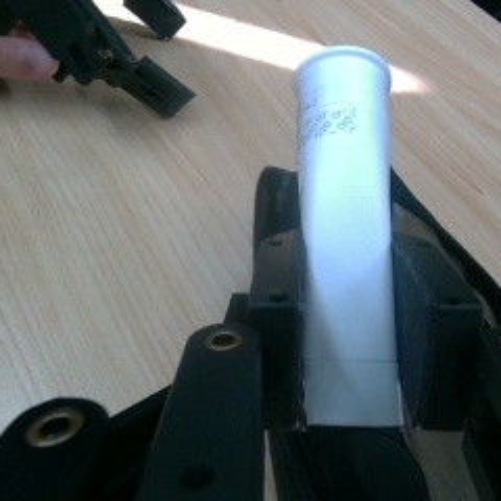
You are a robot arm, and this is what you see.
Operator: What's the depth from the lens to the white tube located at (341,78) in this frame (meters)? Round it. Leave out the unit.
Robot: 0.12
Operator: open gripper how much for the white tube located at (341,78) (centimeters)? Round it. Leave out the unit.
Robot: 2
